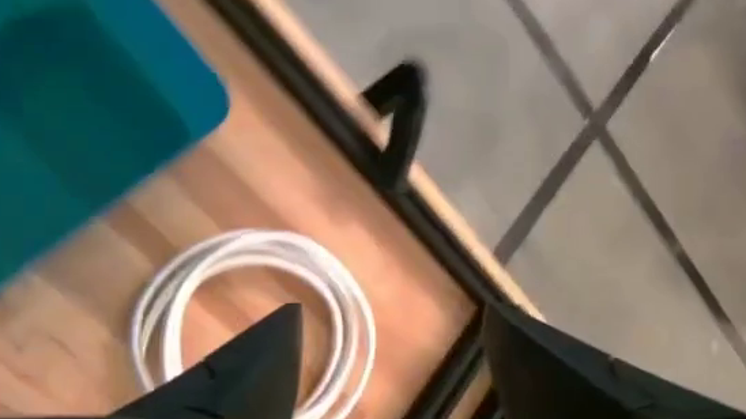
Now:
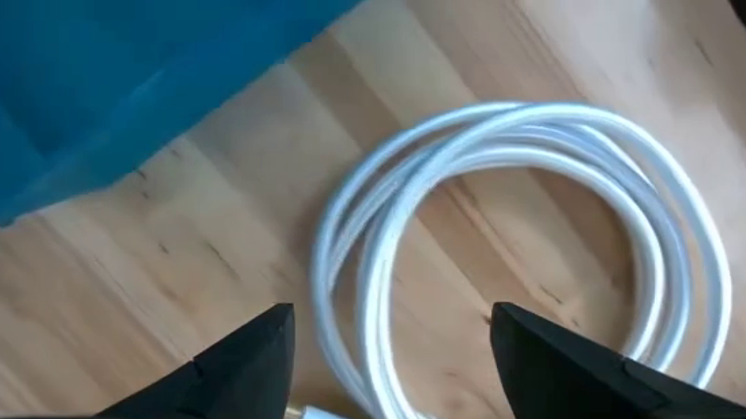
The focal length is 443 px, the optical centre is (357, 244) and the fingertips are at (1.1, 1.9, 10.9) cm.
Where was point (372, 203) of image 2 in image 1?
[166, 295]
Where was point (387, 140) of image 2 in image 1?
[171, 259]
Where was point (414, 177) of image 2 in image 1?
[189, 278]
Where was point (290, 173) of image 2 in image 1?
[108, 284]
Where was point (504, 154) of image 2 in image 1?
[248, 259]
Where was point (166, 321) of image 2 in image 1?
[22, 397]
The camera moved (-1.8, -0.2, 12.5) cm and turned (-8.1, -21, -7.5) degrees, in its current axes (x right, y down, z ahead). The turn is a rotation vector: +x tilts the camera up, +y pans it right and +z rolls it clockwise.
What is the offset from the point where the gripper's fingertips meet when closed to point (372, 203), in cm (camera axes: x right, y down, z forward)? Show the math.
Match in image 1: (166, 295)
Lens distortion: small, but the shift is too small to rely on once the turn is undone
Estimated depth ≈ 15.1 cm
Right of the camera = (x − centre x) × depth / focal length = (372 − 357) × 15.1 / 443 = 0.5 cm
Down from the camera = (y − centre y) × depth / focal length = (203 − 244) × 15.1 / 443 = -1.4 cm
Offset = (right, down, depth) − fingertips = (0.5, -1.4, 15.1) − (1.1, 1.9, 10.9) = (-0.6, -3.3, 4.2) cm
Between the fingers? no
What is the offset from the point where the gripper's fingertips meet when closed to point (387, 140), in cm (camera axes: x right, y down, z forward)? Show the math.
Match in image 1: (171, 259)
Lens distortion: small
Without the rotation = (171, 259) rotated by (8.1, 21, 7.5) degrees = (346, 184)
Disparity in y = 184 − 140 = 44 px
Pixels from centre = 184 − 244 = -60 px
Depth = (focal length × move down − pixels from centre × move ahead) / disparity = (443 × (-0.2) − (-60) × 12.5) / 44 = (-88.6 − (-750)) / 44 = 661.4 / 44 = 15.0 cm
Right of the camera = (x − centre x) × depth / focal length = (387 − 357) × 15.0 / 443 = 1.0 cm
Down from the camera = (y − centre y) × depth / focal length = (140 − 244) × 15.0 / 443 = -3.5 cm
Offset = (right, down, depth) − fingertips = (1.0, -3.5, 15.0) − (1.1, 1.9, 10.9) = (-0.1, -5.4, 4.1) cm
Between the fingers? no
